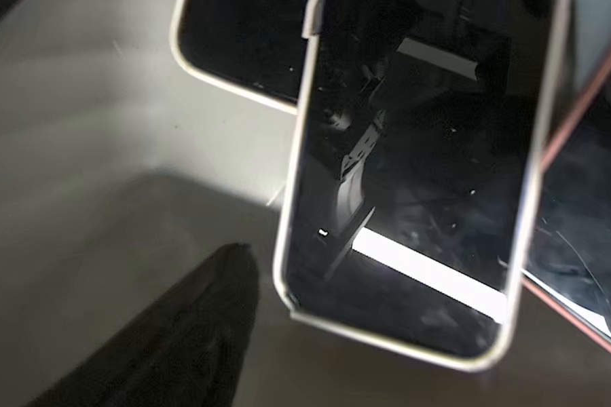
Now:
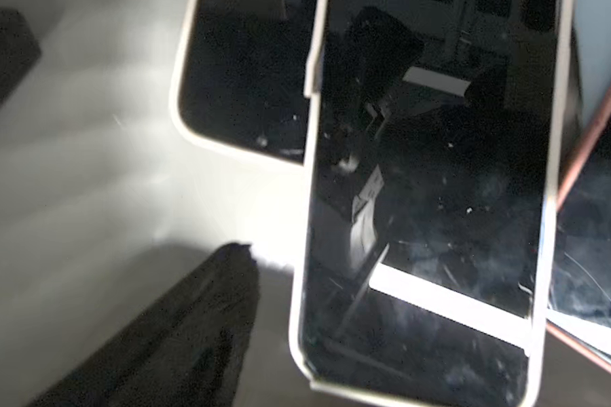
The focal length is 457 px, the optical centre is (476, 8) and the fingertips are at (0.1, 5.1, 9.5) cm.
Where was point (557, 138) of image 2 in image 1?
[547, 102]
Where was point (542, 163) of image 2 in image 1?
[530, 126]
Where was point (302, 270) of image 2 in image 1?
[289, 208]
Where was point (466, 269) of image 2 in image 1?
[449, 217]
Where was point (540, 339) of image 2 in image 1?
[515, 291]
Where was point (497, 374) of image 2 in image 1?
[472, 321]
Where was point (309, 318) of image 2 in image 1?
[293, 251]
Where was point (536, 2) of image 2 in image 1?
out of view
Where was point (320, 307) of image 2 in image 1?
[305, 243]
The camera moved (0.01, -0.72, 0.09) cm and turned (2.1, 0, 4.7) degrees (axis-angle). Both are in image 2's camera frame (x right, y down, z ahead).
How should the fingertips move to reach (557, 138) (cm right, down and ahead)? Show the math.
Match in image 1: (547, 102)
Lens distortion: small, but non-square pixels can throw off triangulation
Depth by eye ≈ 13.3 cm
Right of the camera ≈ 2.4 cm
Down from the camera ≈ 3.5 cm
Offset = (right, down, depth) - fingertips = (2.4, 3.5, 13.3) - (0.1, 5.1, 9.5) = (2.3, -1.6, 3.8) cm
Between the fingers? no
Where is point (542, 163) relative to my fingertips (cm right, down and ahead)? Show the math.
Match in image 1: (530, 126)
Lens distortion: small, but non-square pixels can throw off triangulation
Depth by eye ≈ 13.4 cm
Right of the camera ≈ 2.0 cm
Down from the camera ≈ 4.2 cm
Offset = (right, down, depth) - fingertips = (2.0, 4.2, 13.4) - (0.1, 5.1, 9.5) = (1.9, -0.9, 3.9) cm
Between the fingers? no
